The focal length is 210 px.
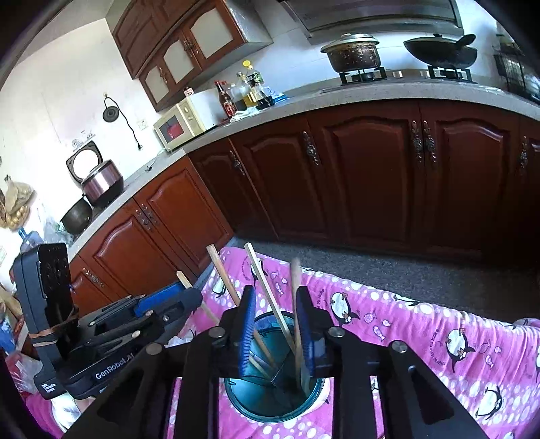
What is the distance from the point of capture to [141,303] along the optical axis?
0.16 metres

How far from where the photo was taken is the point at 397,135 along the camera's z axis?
52.1 centimetres

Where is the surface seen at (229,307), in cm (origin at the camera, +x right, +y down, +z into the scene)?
(-8.9, 14.0, 40.9)

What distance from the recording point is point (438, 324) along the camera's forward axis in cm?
19.2

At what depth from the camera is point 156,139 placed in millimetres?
1352

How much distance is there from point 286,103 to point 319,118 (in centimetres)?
14.4

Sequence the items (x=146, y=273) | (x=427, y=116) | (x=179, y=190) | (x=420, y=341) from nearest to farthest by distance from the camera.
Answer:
(x=420, y=341), (x=427, y=116), (x=146, y=273), (x=179, y=190)

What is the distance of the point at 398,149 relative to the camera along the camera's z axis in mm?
550

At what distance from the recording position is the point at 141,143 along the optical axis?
4.139ft

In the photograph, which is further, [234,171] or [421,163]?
[234,171]

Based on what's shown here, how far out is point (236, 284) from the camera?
0.43 m

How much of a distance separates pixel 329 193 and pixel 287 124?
338 millimetres

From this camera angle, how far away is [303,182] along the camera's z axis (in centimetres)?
87.2

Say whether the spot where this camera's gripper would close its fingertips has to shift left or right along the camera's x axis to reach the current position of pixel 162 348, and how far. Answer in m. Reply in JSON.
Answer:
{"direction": "left", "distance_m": 0.045}

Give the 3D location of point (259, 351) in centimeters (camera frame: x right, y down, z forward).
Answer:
(-1.7, 14.0, 23.5)

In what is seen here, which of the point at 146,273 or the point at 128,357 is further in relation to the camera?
the point at 146,273

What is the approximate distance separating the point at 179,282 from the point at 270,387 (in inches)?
6.41

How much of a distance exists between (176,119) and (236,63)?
0.57 m

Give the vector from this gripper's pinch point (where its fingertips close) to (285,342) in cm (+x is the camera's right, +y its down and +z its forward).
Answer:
(1.4, 8.5, 9.8)

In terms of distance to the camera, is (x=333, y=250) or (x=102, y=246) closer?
(x=102, y=246)

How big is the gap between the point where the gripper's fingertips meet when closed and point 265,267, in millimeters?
279

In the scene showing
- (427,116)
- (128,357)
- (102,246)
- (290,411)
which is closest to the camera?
(128,357)

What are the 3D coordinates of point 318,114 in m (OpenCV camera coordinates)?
(0.158, -0.430, 0.613)

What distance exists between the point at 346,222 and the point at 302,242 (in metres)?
0.33

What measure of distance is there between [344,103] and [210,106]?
1008 millimetres

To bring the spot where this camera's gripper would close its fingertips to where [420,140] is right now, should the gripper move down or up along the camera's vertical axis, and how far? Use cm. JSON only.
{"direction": "up", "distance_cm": 35.2}

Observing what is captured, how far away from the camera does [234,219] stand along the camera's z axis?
4.456 ft
